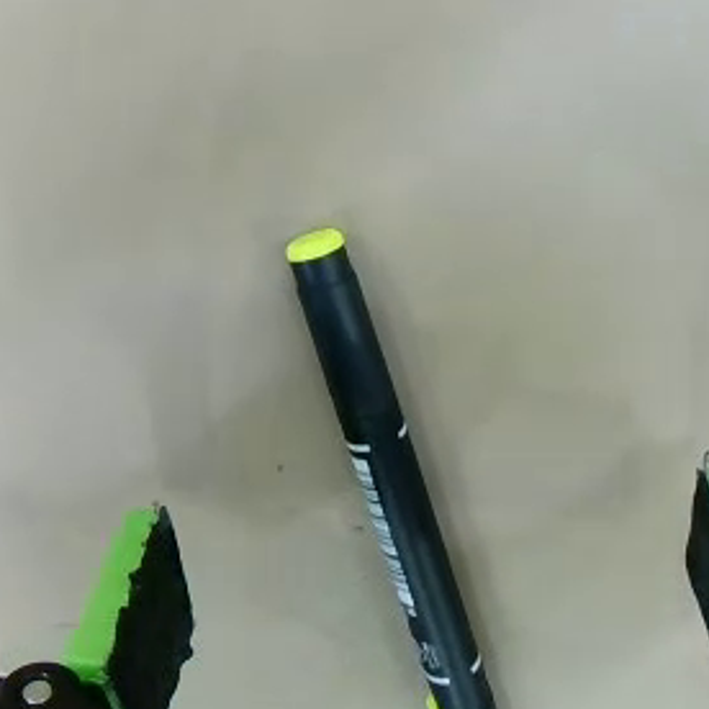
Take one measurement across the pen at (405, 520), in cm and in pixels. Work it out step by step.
True size ≈ 1.1 cm
Edge pixels: (372, 531), (433, 511)
Size in the image = √((433 - 372)² + (531 - 511)²) = 64 px
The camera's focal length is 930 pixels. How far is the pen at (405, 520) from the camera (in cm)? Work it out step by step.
Depth = focal length × true size / size in the image = 930 × 1.1 / 64 = 16.0 cm
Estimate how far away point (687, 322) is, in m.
0.15
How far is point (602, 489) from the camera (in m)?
0.16
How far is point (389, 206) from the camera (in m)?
0.15
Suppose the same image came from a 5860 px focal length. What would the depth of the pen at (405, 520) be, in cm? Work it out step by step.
Depth = focal length × true size / size in the image = 5860 × 1.1 / 64 = 100.7 cm
